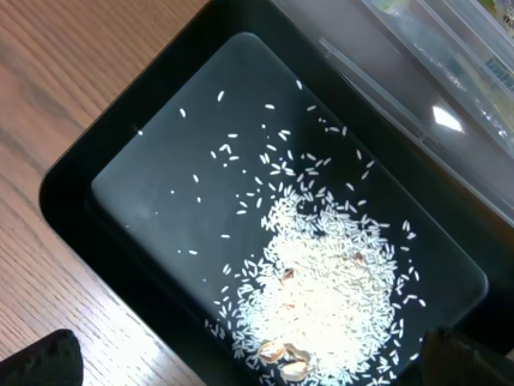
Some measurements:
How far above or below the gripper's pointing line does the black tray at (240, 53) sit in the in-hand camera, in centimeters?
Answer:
up: 5.3 cm
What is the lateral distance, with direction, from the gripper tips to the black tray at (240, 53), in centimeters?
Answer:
left: 0.6 cm
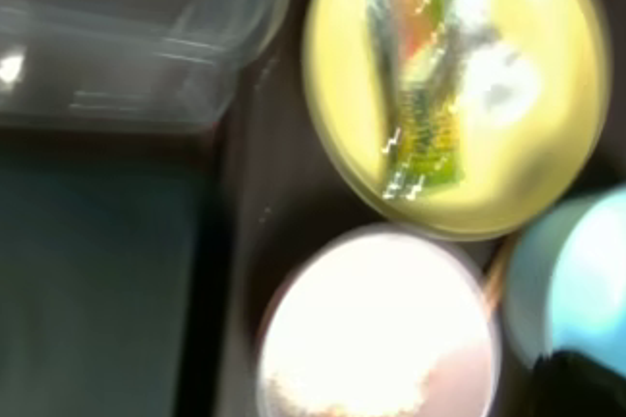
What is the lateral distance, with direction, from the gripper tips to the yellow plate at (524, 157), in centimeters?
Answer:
right: 16.2 cm
